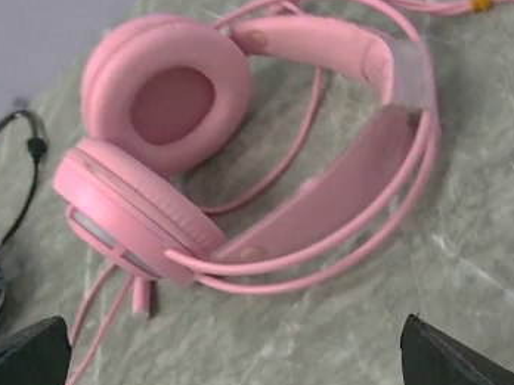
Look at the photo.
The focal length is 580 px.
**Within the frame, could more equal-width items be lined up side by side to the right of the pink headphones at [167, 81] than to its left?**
Yes.

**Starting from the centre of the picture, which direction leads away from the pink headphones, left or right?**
Right.

